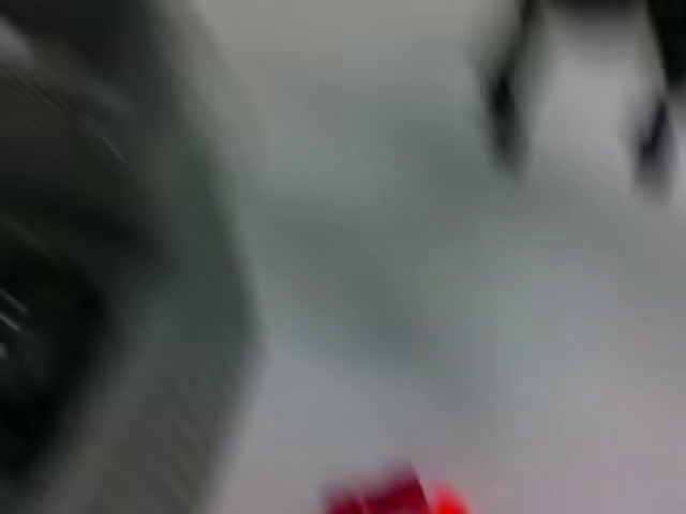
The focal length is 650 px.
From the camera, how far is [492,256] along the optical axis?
0.401m

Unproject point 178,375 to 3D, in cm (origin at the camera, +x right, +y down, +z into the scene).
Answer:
(-6.2, 4.5, 25.8)

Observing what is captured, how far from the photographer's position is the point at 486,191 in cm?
42.1

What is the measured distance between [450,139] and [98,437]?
1.024 ft

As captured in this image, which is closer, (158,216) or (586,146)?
(158,216)

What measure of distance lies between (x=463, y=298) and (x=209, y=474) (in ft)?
0.577

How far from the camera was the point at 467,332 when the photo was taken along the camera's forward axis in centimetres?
38.1

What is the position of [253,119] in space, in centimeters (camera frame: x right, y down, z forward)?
(-5.7, -9.8, 45.1)

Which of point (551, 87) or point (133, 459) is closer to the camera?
point (133, 459)

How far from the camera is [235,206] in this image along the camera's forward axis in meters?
0.423

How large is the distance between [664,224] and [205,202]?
0.295 meters

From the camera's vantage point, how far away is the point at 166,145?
0.211 meters

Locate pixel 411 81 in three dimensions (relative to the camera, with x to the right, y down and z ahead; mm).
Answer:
(53, -127, 461)

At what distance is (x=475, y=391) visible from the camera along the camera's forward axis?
0.366m

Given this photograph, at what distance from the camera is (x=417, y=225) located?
413 mm

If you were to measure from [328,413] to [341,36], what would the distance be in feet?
0.904

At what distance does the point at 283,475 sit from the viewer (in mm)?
348

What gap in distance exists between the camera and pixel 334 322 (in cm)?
38.6

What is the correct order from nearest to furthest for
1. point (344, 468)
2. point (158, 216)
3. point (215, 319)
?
point (158, 216) → point (215, 319) → point (344, 468)

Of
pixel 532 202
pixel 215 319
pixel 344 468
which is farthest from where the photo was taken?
pixel 532 202

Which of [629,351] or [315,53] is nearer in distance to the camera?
[629,351]

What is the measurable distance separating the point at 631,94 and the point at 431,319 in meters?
0.217

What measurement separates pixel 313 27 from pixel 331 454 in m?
0.307
